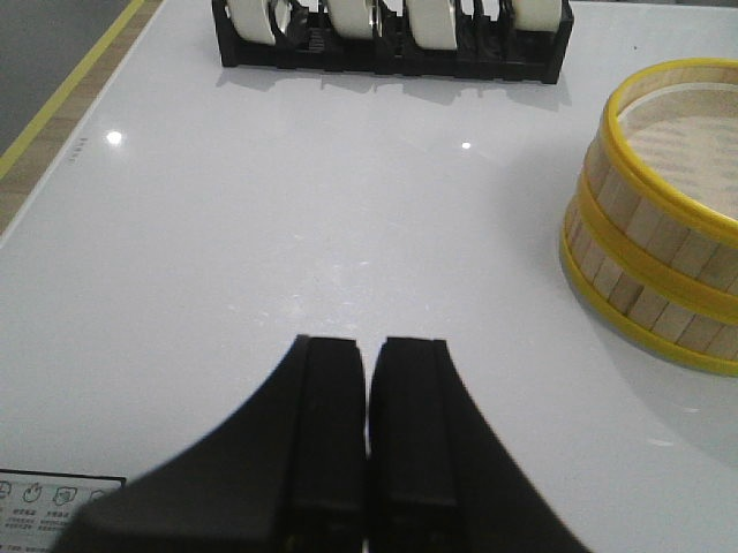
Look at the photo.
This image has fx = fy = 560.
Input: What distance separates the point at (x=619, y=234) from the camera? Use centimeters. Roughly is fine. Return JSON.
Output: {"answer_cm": 40}
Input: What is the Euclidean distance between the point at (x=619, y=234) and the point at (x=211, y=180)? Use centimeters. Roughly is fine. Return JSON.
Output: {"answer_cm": 36}
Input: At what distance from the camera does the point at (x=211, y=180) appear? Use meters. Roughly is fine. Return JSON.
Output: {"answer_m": 0.54}
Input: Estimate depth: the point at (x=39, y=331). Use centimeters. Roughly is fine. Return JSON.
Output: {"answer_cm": 42}
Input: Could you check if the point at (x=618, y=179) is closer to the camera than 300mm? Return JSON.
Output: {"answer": false}
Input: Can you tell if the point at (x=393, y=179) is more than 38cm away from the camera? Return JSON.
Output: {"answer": true}
